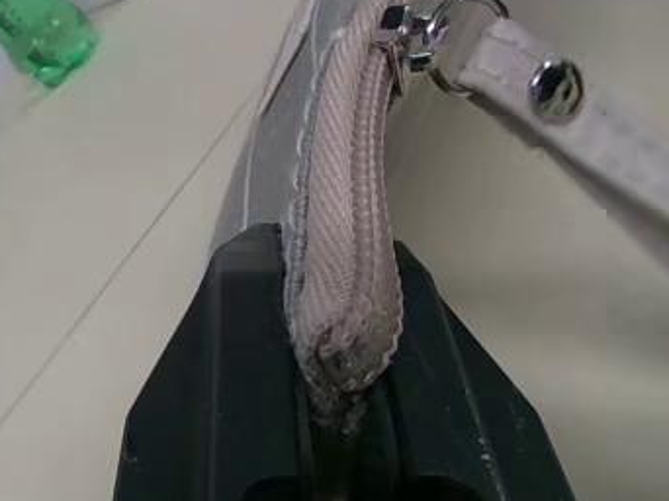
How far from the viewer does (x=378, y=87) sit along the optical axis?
8.4 centimetres

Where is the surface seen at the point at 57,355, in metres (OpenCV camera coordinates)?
(-0.097, 0.037, 0.265)

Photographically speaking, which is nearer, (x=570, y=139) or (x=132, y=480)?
(x=132, y=480)

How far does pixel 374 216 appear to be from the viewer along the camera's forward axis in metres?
0.072

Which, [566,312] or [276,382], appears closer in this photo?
[276,382]

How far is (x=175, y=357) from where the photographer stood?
6.9 cm

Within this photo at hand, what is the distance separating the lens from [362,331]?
0.066 m

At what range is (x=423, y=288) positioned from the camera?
75 millimetres

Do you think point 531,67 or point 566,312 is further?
point 566,312

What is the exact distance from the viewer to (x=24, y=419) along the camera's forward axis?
24.8 cm

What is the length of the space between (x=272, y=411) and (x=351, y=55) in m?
0.042

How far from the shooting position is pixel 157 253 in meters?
0.276

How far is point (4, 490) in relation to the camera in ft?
0.745

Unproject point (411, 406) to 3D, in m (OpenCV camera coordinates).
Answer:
(0.006, 0.012, 0.064)

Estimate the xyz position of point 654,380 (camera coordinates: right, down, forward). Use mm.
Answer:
(52, 21, 136)

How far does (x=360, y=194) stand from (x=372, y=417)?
0.067ft

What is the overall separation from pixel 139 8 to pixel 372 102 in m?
0.474

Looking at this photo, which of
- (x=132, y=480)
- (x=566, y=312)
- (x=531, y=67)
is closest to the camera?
(x=132, y=480)

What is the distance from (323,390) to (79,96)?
17.19 inches

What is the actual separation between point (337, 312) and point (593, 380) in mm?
89

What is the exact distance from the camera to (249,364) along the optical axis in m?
0.066

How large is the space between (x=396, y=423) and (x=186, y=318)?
0.072ft

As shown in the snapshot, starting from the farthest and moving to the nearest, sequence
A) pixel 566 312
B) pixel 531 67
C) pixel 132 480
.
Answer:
pixel 566 312 → pixel 531 67 → pixel 132 480
